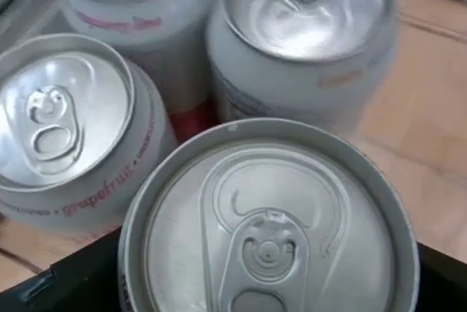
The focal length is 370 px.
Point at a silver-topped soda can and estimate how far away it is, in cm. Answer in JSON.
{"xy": [303, 28], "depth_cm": 11.1}
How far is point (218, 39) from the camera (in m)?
0.123
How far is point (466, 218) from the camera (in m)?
0.205
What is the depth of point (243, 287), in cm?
7.0
